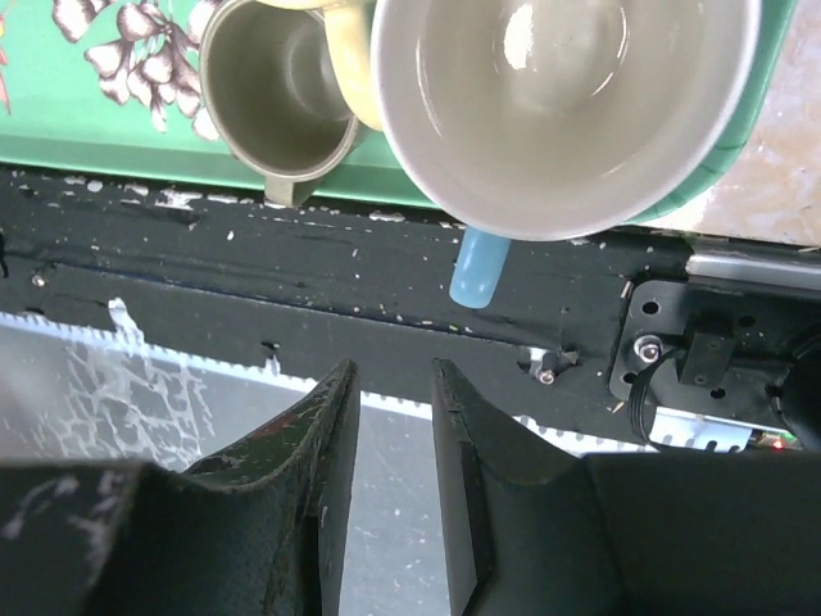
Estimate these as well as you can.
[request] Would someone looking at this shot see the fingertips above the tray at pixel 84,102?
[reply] No.
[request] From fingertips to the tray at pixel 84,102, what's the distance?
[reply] 25.5 centimeters.
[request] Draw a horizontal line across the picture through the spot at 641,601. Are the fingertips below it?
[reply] No.
